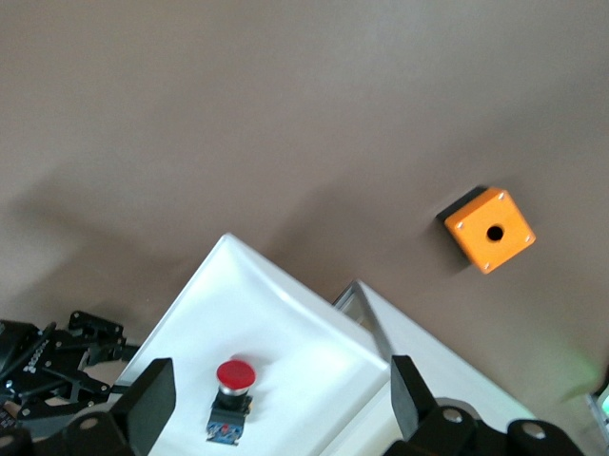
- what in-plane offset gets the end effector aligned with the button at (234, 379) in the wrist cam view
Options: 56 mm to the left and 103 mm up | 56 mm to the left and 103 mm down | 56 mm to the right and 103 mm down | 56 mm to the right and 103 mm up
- 56 mm to the left and 103 mm down
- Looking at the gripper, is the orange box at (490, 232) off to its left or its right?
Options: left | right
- right
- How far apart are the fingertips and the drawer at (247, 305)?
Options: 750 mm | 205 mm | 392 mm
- 205 mm
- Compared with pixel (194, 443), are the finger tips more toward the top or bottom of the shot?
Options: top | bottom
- top
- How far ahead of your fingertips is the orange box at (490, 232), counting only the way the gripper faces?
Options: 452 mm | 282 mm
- 282 mm
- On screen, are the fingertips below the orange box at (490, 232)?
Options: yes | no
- yes
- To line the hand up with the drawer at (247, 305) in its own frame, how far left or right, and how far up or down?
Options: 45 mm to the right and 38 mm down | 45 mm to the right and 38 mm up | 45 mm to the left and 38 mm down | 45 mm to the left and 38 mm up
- 45 mm to the left and 38 mm down
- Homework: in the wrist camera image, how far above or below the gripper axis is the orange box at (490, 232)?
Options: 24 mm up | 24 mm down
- 24 mm up
